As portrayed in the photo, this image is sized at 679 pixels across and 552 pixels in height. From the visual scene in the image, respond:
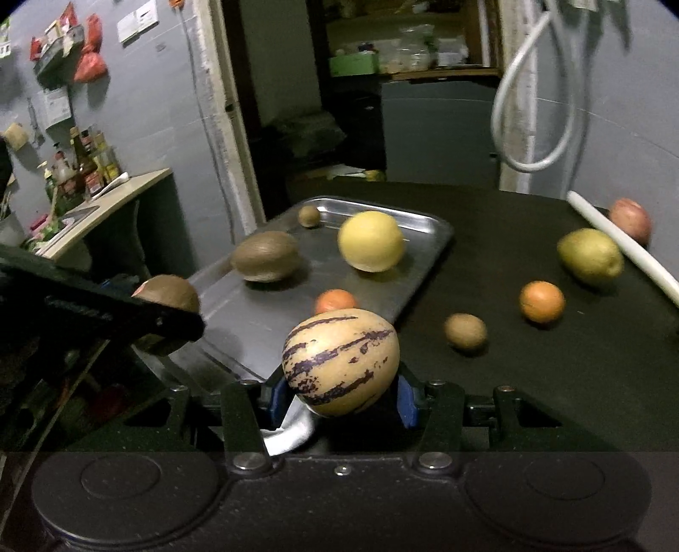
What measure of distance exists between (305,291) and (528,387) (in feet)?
0.675

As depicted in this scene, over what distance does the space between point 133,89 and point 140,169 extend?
0.926 feet

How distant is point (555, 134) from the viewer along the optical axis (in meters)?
0.509

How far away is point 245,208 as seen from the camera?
34.69 inches

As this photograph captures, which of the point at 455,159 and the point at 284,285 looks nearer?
the point at 284,285

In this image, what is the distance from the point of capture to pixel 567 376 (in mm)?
182

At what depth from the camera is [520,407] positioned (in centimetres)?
8.0

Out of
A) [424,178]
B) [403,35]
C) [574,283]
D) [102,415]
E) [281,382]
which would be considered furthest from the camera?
[403,35]

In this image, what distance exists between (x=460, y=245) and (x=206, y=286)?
10.65 inches

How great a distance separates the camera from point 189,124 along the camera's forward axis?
71.9 centimetres

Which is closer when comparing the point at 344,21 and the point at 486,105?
the point at 486,105

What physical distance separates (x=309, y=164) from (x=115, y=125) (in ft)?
3.415

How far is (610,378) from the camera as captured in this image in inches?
6.70

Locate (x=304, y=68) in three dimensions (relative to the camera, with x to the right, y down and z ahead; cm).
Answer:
(-22.8, -134.7, 153.9)

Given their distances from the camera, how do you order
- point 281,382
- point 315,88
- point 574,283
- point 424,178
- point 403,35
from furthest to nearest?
point 315,88 > point 403,35 > point 424,178 > point 574,283 > point 281,382

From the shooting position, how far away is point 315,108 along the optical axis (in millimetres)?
1622

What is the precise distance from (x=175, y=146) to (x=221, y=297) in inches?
29.48

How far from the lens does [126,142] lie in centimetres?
78.7

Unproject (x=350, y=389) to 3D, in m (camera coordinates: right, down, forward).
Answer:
(0.003, 0.035, 0.114)

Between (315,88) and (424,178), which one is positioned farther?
(315,88)

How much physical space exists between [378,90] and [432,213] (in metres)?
1.634

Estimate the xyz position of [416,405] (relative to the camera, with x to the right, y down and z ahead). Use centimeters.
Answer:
(2.5, 3.8, 10.2)

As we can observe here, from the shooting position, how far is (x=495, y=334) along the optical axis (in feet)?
0.738
